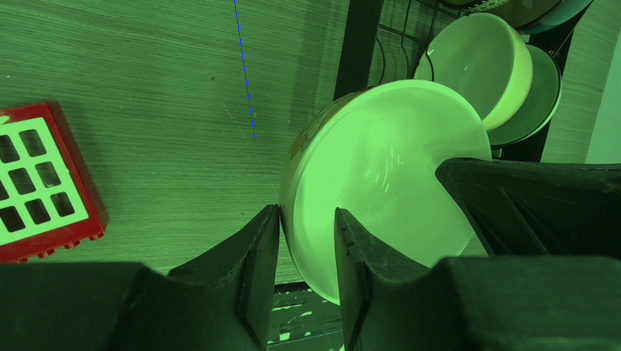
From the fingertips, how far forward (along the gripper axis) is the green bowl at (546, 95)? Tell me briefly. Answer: Approx. 177 millimeters.
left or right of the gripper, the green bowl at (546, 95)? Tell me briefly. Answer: Confirmed: right.
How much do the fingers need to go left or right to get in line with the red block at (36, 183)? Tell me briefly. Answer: Approximately 177 millimeters left.
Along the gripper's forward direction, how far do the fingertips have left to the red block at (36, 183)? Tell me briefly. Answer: Around 47 millimeters to go.
